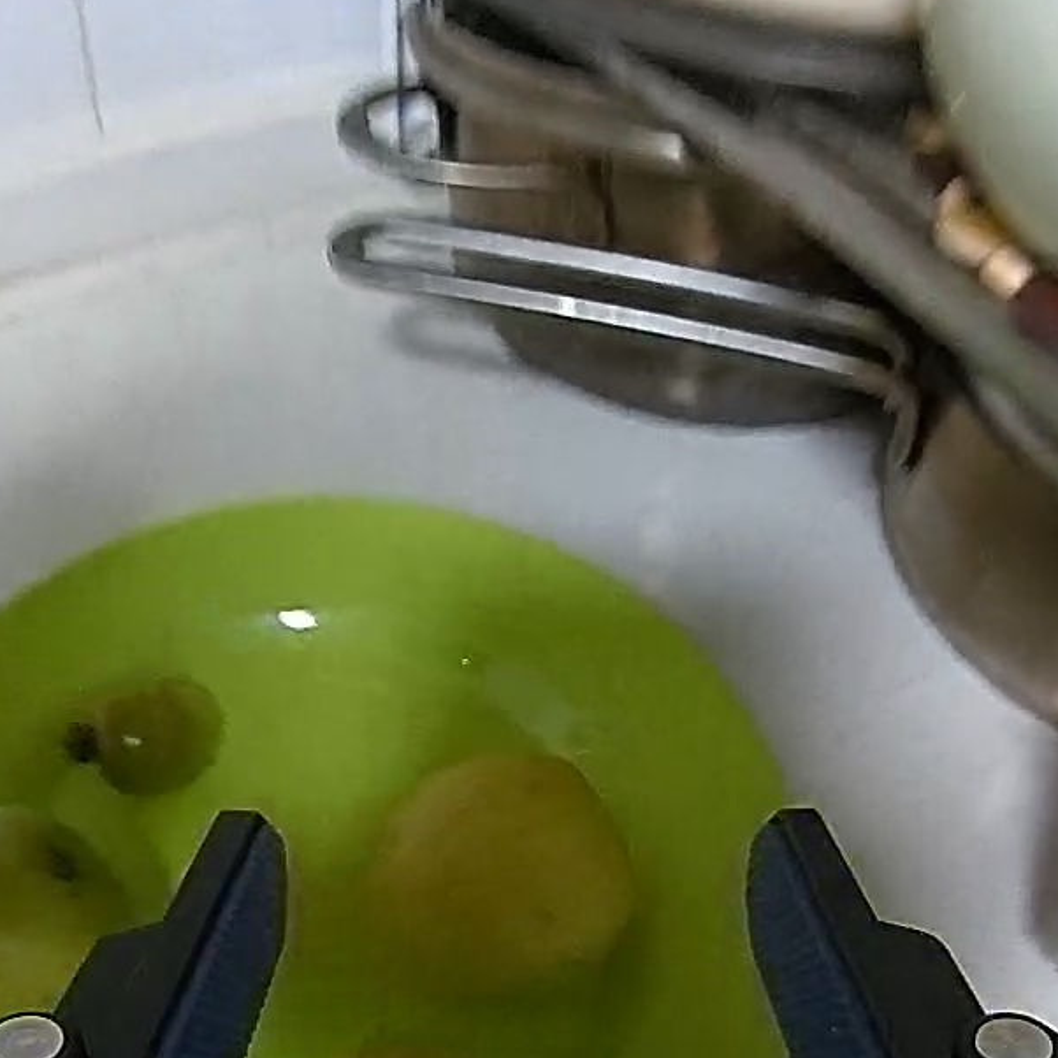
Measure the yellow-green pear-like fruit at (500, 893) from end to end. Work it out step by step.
Physical span ~ 4.6 cm
Opposite edges: (460, 762), (530, 988)
Span in pixels = sqrt((530 - 460)**2 + (988 - 762)**2) = 237 px
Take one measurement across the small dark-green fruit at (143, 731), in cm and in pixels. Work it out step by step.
Physical span ~ 2.5 cm
Opposite edges: (123, 691), (173, 790)
Span in pixels = sqrt((173 - 123)**2 + (790 - 691)**2) = 111 px
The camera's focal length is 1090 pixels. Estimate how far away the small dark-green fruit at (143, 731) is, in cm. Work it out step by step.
Depth = focal length * physical span / span in pixels = 1090 * 2.5 / 111 = 24.5 cm
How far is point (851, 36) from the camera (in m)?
0.251
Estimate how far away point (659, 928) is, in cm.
22.0
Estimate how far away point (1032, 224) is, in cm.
17.8
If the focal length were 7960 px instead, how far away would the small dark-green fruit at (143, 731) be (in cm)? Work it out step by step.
Depth = focal length * physical span / span in pixels = 7960 * 2.5 / 111 = 179.3 cm
